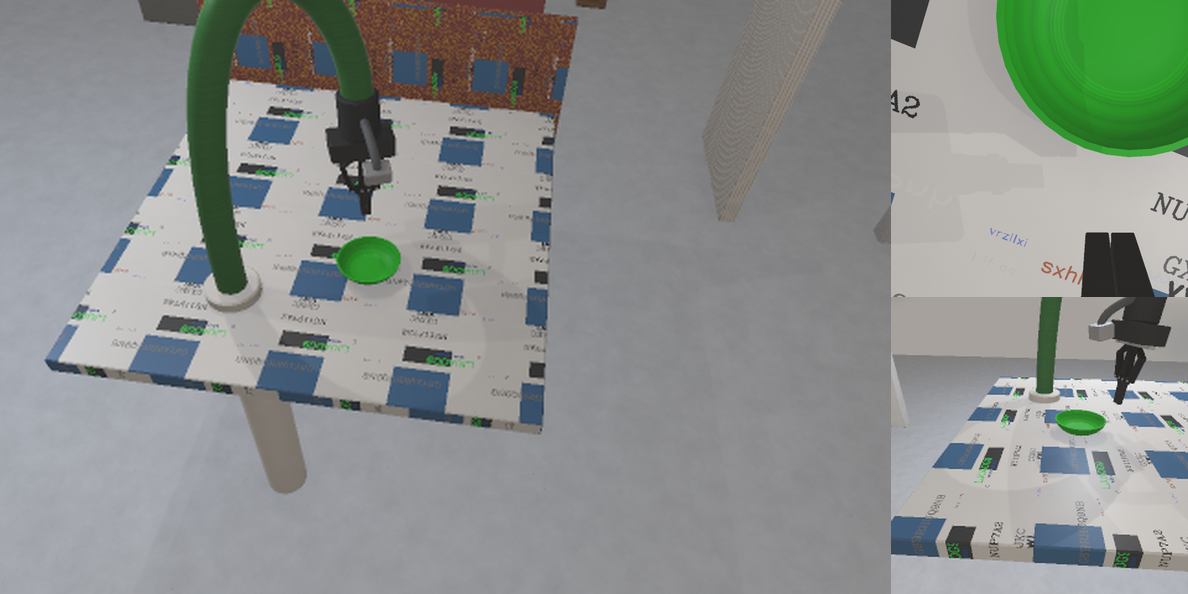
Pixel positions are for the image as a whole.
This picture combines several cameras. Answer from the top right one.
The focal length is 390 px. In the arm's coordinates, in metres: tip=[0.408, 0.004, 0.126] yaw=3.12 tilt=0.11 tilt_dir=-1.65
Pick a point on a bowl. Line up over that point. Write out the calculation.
Bowl: pixel (1135, 67)
Spot straight below the gripper: (1100, 190)
Gap right in the picture ≈ 0.015 m
Gap up in the picture ≈ 0.059 m
Picture right, in the arm's axes = (cos(yaw), sin(yaw)) = (cos(3.12), sin(3.12)) = (-1.000, 0.022)
Picture up, in the arm's axes = (-sin(yaw), cos(yaw)) = (-0.022, -1.000)
Move = gap right × picture right + gap up × picture up = 0.015 × (-1.000, 0.022) + 0.059 × (-0.022, -1.000) = (-0.016, -0.059) m
Target = tip + move = (0.408, 0.004) + (-0.016, -0.059) = (0.392, -0.055) m
Length of the move = √((-0.016)² + (-0.059)²) = 0.061 m
Already lined up (within 0.02 m)? 0.061 ≥ 0.02, so no
